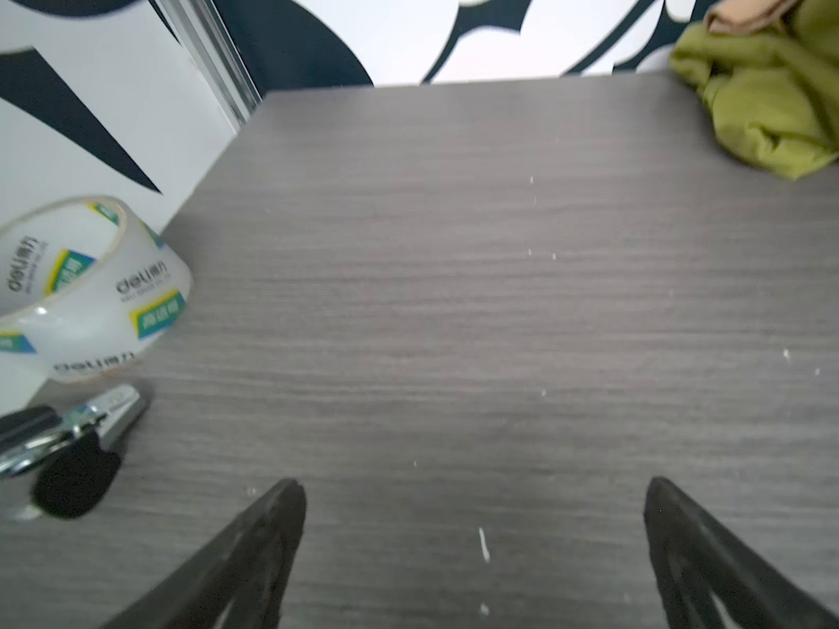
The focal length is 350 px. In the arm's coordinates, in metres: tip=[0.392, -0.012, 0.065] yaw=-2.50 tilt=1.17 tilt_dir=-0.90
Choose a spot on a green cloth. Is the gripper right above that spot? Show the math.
Green cloth: at (836, 88)
Going straight down, the gripper lands at: (476, 538)
Offset right in the picture ≈ 0.219 m
Offset up in the picture ≈ 0.197 m
Picture right, in the arm's axes = (cos(yaw), sin(yaw)) = (cos(-2.50), sin(-2.50)) = (-0.801, -0.598)
Picture up, in the arm's axes = (-sin(yaw), cos(yaw)) = (0.598, -0.801)
Move = offset right * picture right + offset up * picture up = 0.219 * (-0.801, -0.598) + 0.197 * (0.598, -0.801) = (-0.058, -0.289) m
New position = tip + move = (0.392, -0.012) + (-0.058, -0.289) = (0.334, -0.301) m
Length of the move = sqrt((-0.058)^2 + (-0.289)^2) = 0.295 m
Lined up (within 0.02 m)? 0.295 >= 0.02, so no
